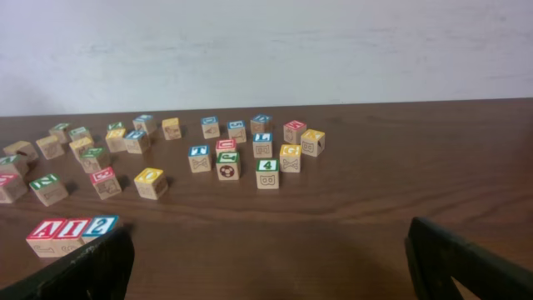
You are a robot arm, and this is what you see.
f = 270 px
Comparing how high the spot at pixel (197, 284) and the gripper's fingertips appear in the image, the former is lower.
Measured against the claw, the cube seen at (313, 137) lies right.
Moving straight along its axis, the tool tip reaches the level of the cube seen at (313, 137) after 12.8 inches.
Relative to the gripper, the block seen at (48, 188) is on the left.
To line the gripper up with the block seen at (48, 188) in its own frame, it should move 11.7 inches left and 5.1 inches down.
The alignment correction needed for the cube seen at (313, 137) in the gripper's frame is 3.0 inches right and 3.6 inches down.
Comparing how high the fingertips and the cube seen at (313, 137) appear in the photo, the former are lower.
